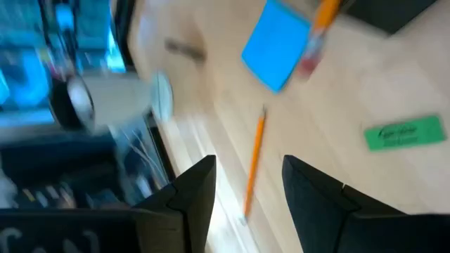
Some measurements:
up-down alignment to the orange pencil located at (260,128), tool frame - Down by 45 millimeters.
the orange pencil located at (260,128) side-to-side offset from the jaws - Right by 32 millimeters.
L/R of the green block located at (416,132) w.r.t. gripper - Right.
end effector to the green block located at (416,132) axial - 65 millimeters.
